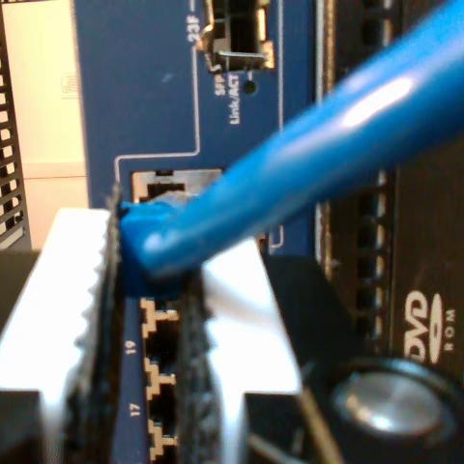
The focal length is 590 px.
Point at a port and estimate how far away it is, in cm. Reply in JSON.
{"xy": [235, 43], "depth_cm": 11.0}
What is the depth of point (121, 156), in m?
0.117
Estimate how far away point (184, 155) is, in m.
0.116
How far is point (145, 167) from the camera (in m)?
0.117
